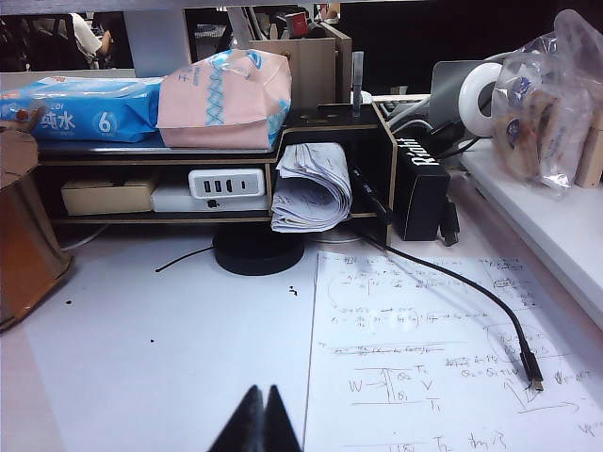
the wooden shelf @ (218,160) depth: 17 inches
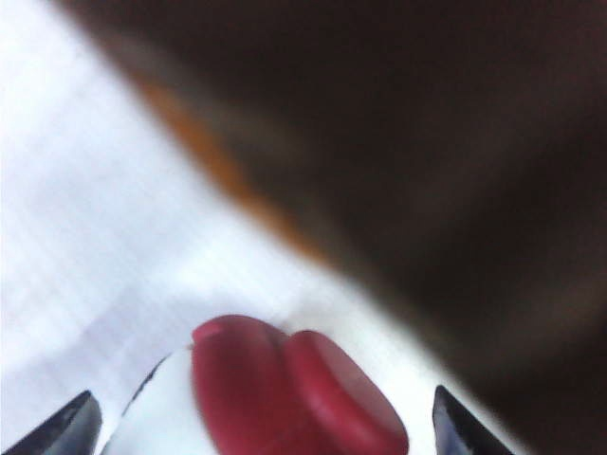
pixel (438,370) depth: 6 inches
